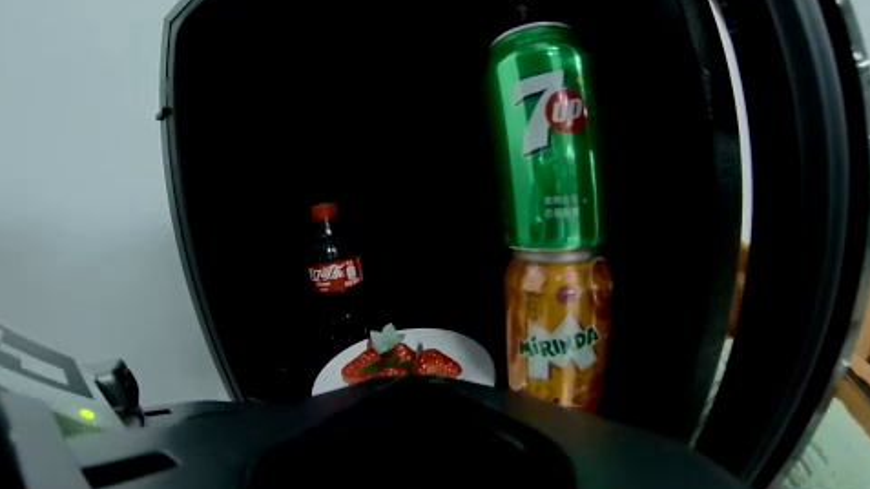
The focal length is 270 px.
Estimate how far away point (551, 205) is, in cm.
10.8
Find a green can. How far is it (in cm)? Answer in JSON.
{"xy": [537, 81], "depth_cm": 9.8}
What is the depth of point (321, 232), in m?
0.255
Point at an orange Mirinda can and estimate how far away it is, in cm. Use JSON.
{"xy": [557, 292], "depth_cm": 11.4}
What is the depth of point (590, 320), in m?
0.112
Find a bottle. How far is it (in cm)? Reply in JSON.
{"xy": [334, 267], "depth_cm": 25.3}
